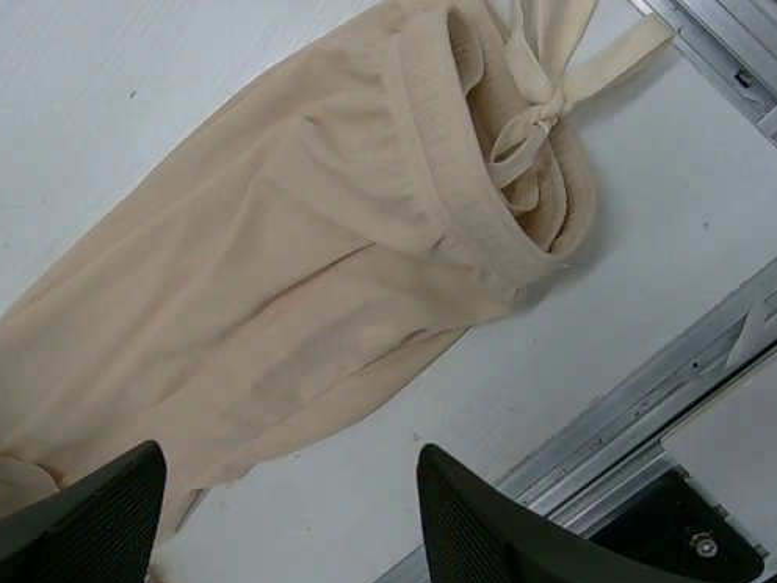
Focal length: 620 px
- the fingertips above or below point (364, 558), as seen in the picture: above
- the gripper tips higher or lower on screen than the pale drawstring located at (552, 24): lower
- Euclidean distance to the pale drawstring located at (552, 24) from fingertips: 0.26 m
